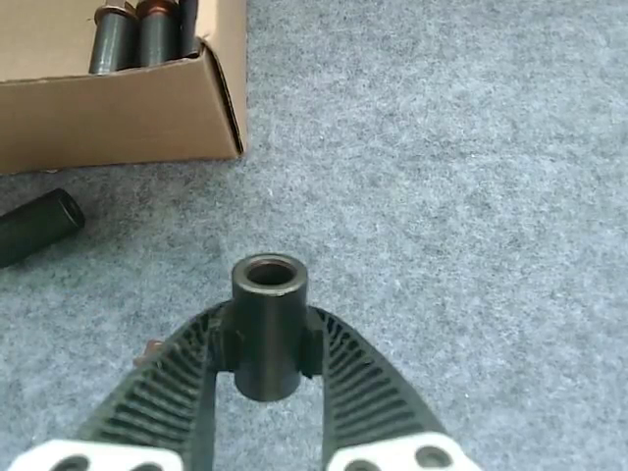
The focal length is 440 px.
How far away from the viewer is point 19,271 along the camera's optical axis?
0.600 feet

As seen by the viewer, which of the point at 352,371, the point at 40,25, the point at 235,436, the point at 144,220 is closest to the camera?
the point at 352,371

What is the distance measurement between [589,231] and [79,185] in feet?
0.695

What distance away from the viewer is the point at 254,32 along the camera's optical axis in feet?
0.719

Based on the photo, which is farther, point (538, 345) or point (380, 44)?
point (380, 44)

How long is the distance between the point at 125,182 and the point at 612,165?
207 mm

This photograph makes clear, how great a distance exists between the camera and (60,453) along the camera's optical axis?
71 millimetres

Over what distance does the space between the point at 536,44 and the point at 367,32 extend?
0.080 meters

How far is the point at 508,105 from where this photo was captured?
199 millimetres

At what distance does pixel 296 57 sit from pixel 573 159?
13.2cm

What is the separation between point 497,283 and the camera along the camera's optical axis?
0.175 meters

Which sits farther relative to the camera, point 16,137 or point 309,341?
point 16,137

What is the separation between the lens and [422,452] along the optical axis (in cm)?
7.6

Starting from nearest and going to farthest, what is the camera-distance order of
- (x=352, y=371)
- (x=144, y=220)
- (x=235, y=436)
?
(x=352, y=371), (x=235, y=436), (x=144, y=220)

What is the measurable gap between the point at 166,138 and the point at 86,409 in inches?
4.09

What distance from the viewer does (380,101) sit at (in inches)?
8.05

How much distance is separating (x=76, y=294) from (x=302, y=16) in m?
0.167

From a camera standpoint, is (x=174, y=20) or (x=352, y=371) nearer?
(x=352, y=371)

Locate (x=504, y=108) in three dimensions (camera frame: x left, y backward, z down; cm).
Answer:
(-8.1, -19.8, -5.7)

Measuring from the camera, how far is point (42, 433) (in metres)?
0.160

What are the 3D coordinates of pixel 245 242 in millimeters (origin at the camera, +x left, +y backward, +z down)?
(32, -184, 3)

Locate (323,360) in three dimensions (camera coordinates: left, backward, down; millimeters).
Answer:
(0, -101, 29)

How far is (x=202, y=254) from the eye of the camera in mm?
184
